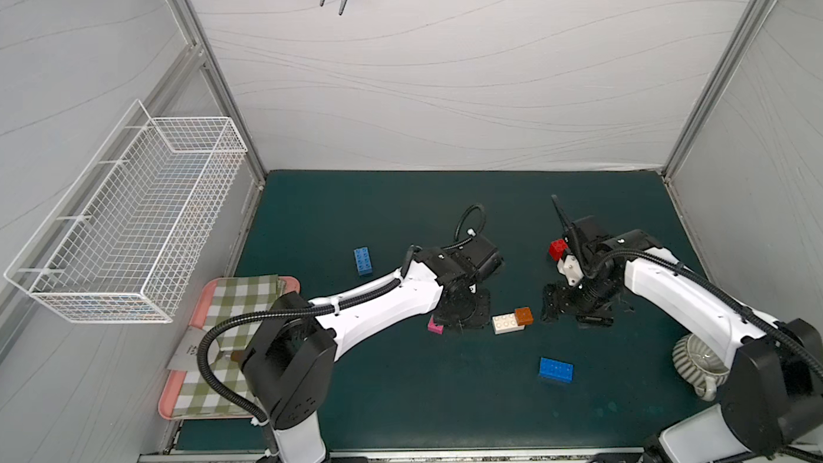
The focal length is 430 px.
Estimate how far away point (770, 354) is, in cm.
44.0
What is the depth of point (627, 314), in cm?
69.0
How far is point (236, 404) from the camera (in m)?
0.49
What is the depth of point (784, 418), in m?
0.44
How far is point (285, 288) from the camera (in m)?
0.99
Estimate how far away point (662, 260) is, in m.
0.57
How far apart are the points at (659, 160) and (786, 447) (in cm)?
93.7
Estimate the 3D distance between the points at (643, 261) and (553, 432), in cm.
41.9
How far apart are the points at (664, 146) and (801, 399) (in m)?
0.87
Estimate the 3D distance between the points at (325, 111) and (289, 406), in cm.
81.7
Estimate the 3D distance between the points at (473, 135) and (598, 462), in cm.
80.2
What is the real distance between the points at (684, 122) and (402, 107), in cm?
74.9
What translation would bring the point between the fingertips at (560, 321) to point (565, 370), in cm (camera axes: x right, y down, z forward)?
1.1, 10.1, 1.2
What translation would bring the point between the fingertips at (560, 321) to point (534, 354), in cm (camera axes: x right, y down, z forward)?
-4.2, 8.2, 5.3
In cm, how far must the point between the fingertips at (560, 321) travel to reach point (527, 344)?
11.0
